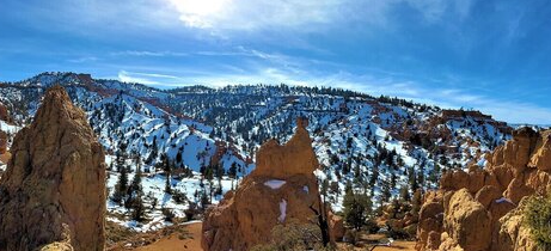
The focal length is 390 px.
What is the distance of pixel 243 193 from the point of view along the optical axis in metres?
22.7

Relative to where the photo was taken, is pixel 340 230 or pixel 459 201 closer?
pixel 459 201

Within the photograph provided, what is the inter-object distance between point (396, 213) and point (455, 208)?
33867 millimetres

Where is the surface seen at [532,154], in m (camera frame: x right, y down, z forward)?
(12.00, 1.37, 17.65)

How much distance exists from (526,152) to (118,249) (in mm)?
31504

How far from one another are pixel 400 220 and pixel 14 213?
3567 cm

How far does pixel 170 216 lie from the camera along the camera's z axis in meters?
53.8

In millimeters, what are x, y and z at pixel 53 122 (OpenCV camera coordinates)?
(-5501, -66, 9873)

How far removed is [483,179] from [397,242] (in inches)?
463

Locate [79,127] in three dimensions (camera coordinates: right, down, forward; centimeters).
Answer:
(-487, 5, 989)

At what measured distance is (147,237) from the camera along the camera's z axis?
40286 millimetres

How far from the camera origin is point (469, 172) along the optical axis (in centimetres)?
2386

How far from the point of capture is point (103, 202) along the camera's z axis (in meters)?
9.79

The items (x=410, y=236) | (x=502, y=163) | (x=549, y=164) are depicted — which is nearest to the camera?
(x=549, y=164)

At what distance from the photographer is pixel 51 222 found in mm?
8425

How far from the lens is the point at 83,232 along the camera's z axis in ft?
30.3

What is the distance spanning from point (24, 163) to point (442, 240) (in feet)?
37.1

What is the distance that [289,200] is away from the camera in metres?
21.9

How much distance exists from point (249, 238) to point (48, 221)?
47.4 ft

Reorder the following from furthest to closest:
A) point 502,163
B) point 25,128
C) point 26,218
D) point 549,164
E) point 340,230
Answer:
point 340,230, point 502,163, point 549,164, point 25,128, point 26,218

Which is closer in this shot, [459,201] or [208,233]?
[459,201]

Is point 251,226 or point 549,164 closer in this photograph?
point 549,164

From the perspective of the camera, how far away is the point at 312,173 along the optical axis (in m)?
23.3
